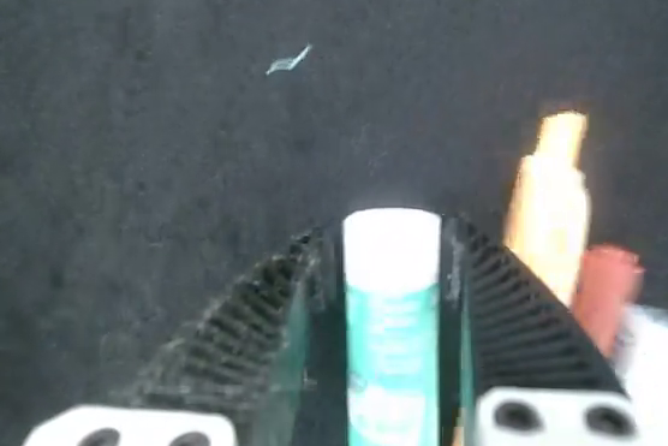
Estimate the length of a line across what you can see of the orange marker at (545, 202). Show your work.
True span ≈ 1.8 cm
Edges: (511, 194), (590, 213)
Span in pixels = √((590 − 511)² + (213 − 194)²) = 81 px
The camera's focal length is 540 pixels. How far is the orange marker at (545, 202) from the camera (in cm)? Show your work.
Depth = focal length × true span ÷ span in pixels = 540 × 1.8 ÷ 81 = 12.0 cm
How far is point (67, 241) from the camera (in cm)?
11.9
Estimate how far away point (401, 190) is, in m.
0.12
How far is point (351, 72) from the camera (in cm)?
12.0
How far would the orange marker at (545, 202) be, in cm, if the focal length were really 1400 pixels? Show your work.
Depth = focal length × true span ÷ span in pixels = 1400 × 1.8 ÷ 81 = 31.1 cm
